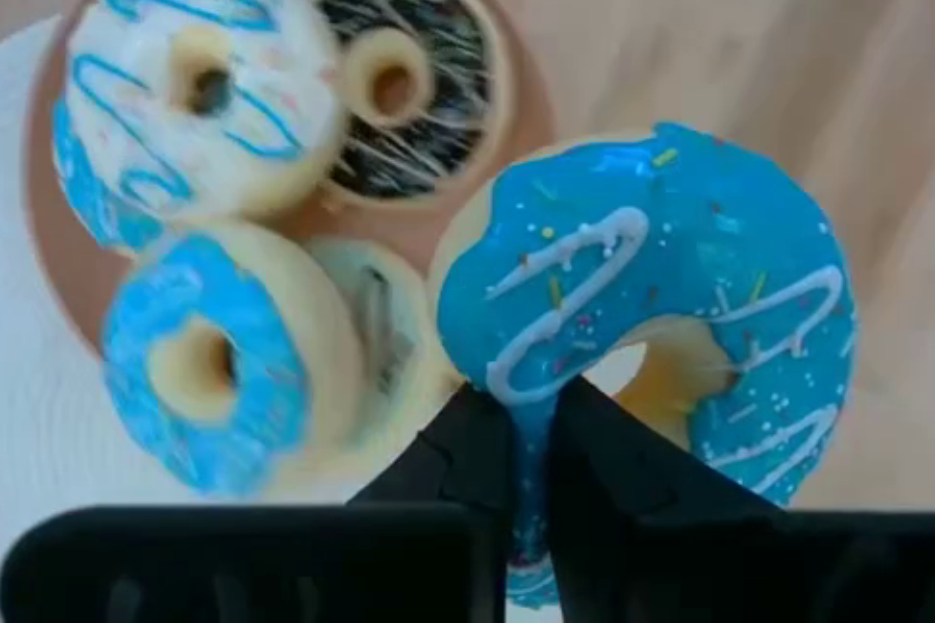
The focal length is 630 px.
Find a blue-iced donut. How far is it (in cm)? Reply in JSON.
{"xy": [231, 354], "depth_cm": 18.2}
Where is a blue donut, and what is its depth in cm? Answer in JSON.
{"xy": [189, 283], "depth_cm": 17.2}
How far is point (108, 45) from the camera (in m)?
0.175
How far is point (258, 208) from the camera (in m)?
0.183
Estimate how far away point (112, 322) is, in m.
0.184
